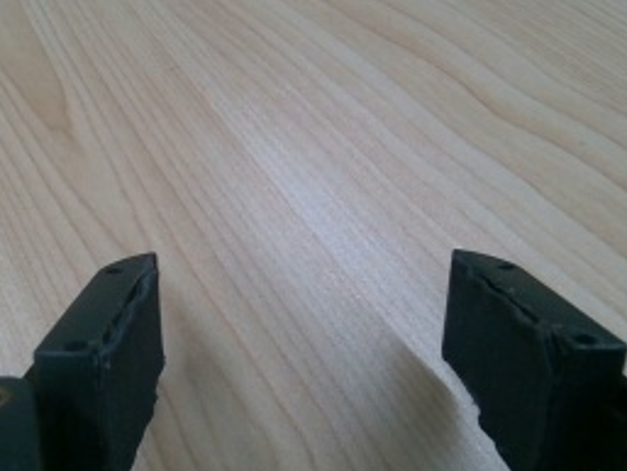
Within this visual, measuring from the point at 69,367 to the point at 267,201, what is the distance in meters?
0.080

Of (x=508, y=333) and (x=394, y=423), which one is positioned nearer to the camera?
(x=508, y=333)

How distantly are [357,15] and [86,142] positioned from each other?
0.327 ft

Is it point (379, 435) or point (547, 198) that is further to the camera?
point (547, 198)

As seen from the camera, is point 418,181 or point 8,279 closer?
point 8,279

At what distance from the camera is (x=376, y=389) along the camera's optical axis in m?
0.110

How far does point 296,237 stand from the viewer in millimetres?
128

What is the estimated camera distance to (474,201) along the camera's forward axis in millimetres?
141

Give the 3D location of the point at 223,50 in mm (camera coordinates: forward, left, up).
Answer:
(166, 28, 58)

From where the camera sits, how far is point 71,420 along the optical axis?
0.199 feet

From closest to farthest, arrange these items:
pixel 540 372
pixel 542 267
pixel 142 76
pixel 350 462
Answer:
1. pixel 540 372
2. pixel 350 462
3. pixel 542 267
4. pixel 142 76

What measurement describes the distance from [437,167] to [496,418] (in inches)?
3.15

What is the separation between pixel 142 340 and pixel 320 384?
0.044 metres

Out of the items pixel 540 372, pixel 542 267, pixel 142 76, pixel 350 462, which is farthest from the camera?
pixel 142 76

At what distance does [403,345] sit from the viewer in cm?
11.6

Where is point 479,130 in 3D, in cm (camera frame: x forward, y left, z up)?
(15.6, -4.6, 3.0)

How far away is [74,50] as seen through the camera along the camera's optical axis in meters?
0.159

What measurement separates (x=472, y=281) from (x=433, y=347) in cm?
3.4

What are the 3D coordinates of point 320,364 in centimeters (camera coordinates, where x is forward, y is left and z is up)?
(11.1, -0.1, -2.7)

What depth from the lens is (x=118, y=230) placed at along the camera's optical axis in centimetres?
12.4

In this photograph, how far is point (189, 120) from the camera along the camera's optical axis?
14.7 cm

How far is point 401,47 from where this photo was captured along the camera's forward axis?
0.174 metres

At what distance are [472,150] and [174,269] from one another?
0.286ft
